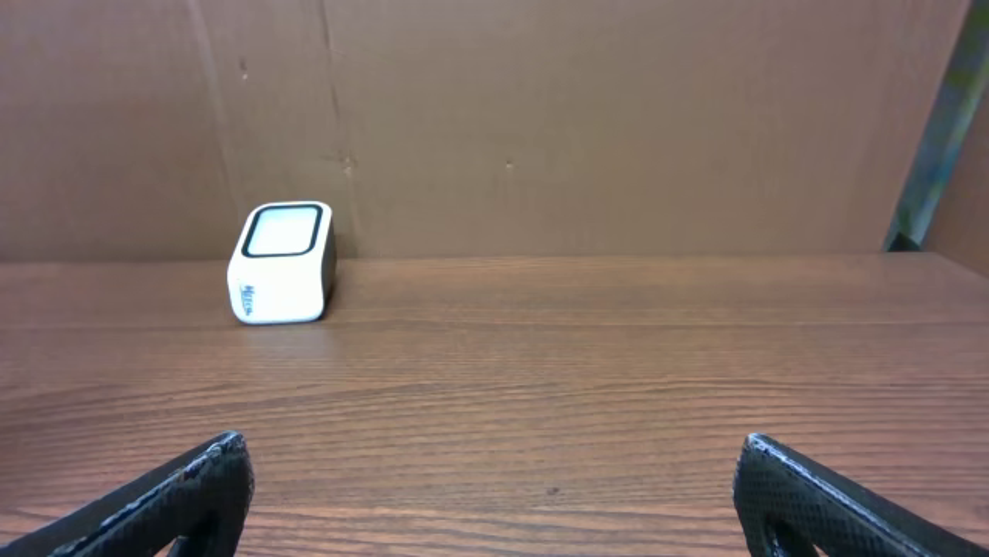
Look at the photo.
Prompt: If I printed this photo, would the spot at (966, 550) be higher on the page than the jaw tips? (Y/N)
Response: N

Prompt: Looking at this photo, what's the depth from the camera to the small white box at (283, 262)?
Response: Around 48.5 centimetres

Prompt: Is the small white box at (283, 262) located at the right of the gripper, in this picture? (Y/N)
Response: N

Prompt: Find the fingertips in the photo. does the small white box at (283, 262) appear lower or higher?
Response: Higher

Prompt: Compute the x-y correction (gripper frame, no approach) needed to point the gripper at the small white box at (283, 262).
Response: Left 20.3 centimetres, down 11.7 centimetres

